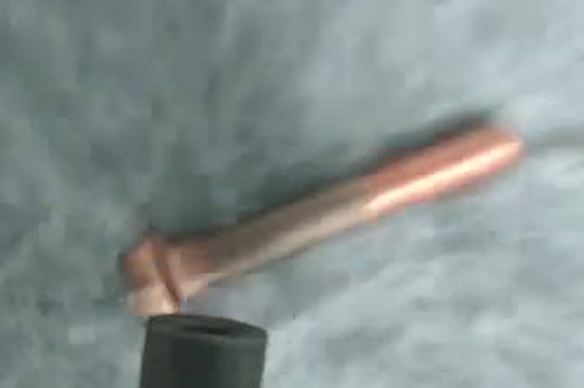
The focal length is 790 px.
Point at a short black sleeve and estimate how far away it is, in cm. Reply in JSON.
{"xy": [200, 387], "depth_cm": 11.8}
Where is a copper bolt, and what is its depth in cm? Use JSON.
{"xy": [323, 217], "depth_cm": 14.2}
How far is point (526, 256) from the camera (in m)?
0.150
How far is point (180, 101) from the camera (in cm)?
14.9
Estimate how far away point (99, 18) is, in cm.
14.7
